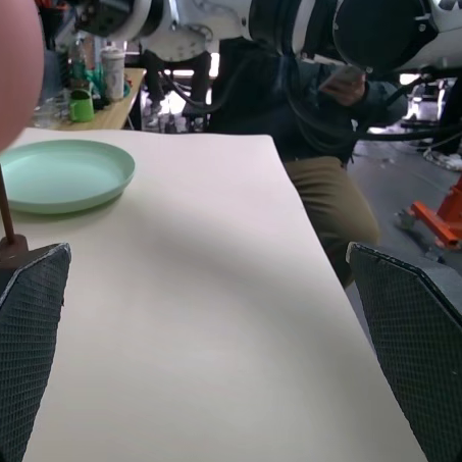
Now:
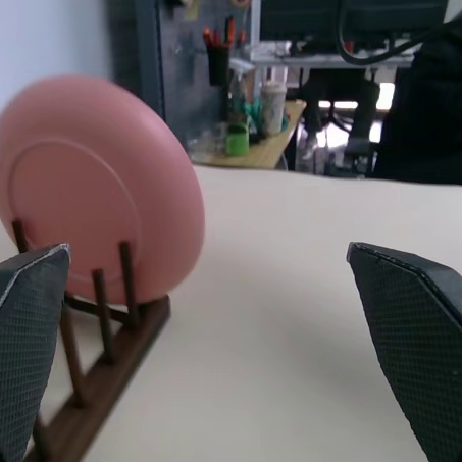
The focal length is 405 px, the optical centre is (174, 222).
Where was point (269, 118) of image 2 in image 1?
[111, 84]
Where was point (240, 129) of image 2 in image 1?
[83, 94]
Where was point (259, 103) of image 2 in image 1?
[100, 69]
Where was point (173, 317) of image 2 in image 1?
hidden
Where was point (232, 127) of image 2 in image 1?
[74, 94]
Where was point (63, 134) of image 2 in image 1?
out of view
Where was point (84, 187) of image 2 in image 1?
out of view
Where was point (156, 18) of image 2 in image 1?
out of view
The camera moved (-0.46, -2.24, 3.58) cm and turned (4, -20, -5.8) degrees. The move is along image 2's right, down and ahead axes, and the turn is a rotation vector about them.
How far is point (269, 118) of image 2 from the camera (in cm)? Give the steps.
Same point in image 1: (111, 84)
Lens distortion: small
Without the rotation = (111, 84) rotated by (-4, 20, 5.8) degrees = (266, 115)
Shift in x = 266 − 269 = -3 px, too small to triangulate
Estimated depth ≈ 138.6 cm
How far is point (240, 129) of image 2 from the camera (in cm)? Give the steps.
Same point in image 1: (83, 94)
Lens distortion: small
Without the rotation = (83, 94) rotated by (-4, 20, 5.8) degrees = (238, 125)
Shift in y = 125 − 129 = -4 px, too small to triangulate
Estimated depth ≈ 124.1 cm
